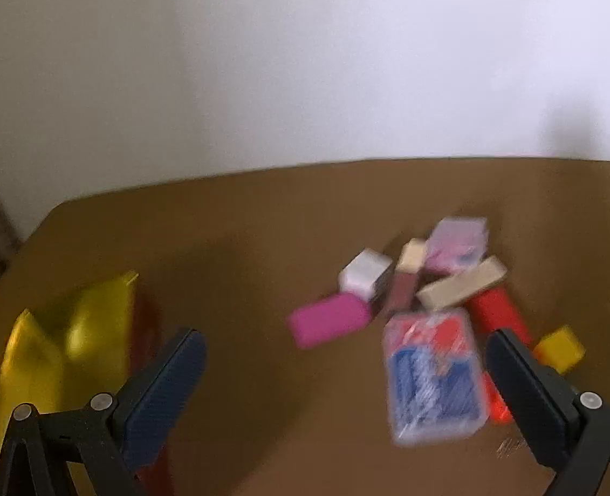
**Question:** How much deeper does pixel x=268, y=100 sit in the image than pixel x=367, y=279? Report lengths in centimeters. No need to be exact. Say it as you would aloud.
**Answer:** Sixteen centimetres

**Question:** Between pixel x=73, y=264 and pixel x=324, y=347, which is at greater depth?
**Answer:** Pixel x=73, y=264

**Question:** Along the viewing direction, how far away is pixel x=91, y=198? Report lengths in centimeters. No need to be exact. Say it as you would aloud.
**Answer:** Forty-seven centimetres

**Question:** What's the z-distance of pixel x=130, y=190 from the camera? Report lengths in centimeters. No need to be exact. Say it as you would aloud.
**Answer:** Forty-six centimetres

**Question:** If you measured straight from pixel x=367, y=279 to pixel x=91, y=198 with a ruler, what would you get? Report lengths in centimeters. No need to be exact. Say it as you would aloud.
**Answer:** Forty-seven centimetres

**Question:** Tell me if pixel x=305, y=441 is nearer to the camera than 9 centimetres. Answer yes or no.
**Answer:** No

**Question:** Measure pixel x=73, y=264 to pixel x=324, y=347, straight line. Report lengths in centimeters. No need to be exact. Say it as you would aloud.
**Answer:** Thirty-five centimetres

